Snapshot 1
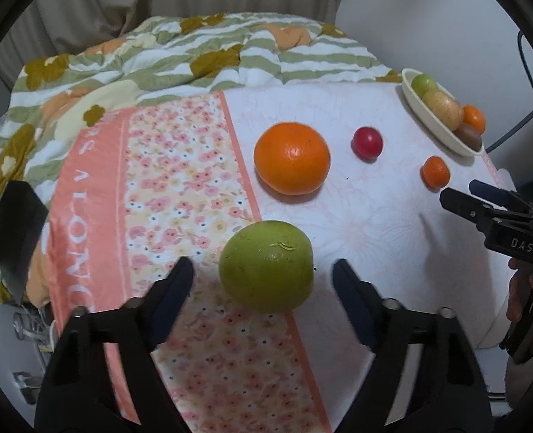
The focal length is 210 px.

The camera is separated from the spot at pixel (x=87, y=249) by 13.0 centimeters.
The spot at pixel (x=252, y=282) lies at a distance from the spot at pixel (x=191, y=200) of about 9.0 centimeters.
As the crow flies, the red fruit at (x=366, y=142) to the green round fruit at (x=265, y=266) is 15.3 centimeters.
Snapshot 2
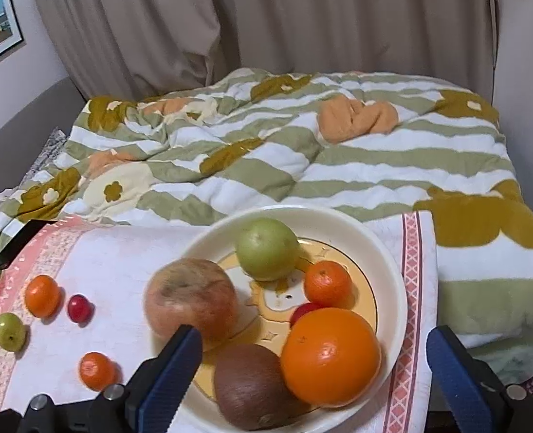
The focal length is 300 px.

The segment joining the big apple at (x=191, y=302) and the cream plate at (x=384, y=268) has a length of 13.9 centimeters.
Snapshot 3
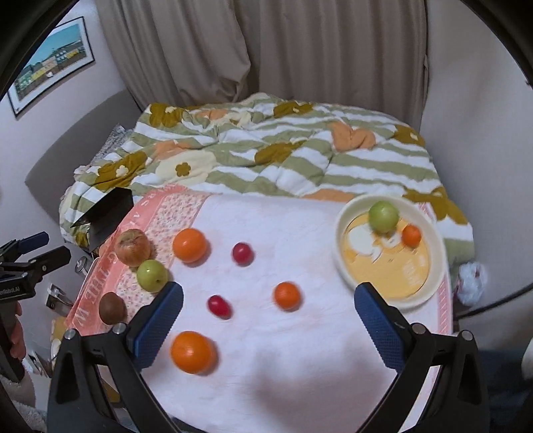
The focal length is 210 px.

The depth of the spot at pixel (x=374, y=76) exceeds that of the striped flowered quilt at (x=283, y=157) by 18.4 centimeters.
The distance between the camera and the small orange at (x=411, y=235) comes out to 26.8 centimeters.
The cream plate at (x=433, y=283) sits 21.9 centimeters from the camera.
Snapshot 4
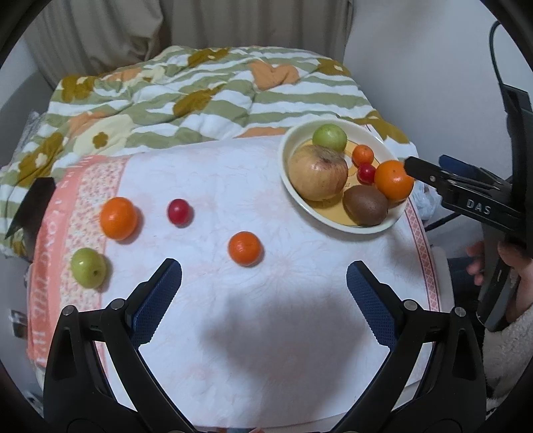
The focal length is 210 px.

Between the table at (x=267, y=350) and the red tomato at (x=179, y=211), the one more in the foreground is the table.
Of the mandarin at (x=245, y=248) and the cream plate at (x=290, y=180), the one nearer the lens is the mandarin.
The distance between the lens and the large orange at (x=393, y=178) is 22.6 centimeters.
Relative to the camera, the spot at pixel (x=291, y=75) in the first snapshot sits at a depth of 53.2 centimeters.
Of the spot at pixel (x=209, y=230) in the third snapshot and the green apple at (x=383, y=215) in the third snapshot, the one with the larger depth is the spot at pixel (x=209, y=230) in the third snapshot.
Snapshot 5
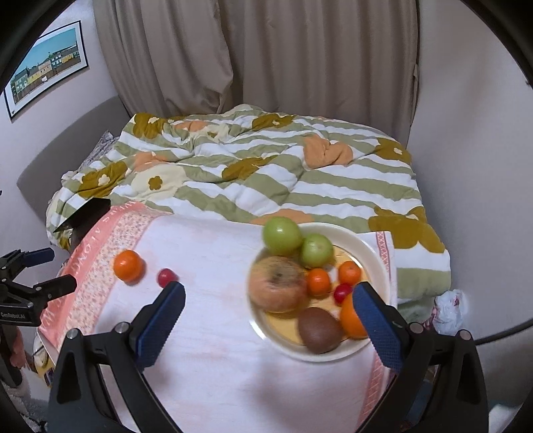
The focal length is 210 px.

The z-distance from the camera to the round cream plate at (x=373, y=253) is 27.1 centimeters.
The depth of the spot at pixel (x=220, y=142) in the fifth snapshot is 94.8 centimeters.
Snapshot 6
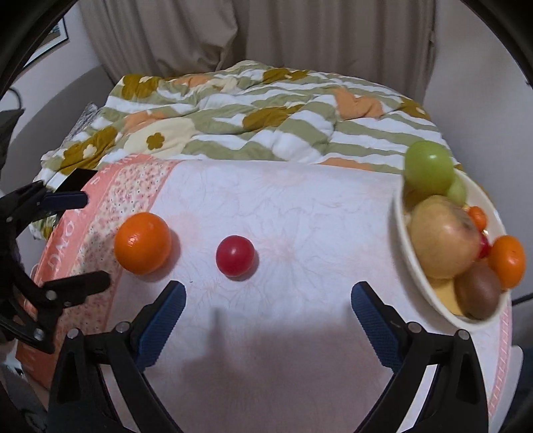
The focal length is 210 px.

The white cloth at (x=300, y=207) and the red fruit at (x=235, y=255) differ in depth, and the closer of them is the red fruit.
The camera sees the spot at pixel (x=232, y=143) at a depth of 55.2 centimeters.
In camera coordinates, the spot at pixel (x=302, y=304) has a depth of 15.2 centimeters.
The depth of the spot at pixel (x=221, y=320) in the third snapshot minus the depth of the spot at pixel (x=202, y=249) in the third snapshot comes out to -4.8 centimeters.
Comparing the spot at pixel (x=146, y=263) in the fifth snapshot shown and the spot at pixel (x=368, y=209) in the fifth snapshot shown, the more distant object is the spot at pixel (x=368, y=209) in the fifth snapshot shown.
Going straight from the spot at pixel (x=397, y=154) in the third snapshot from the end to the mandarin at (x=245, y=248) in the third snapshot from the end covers 48.9 centimeters.
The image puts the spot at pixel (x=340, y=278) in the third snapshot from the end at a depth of 22.5 centimeters.
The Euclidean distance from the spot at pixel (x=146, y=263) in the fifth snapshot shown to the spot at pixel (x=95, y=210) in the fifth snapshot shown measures 66.8 centimeters.
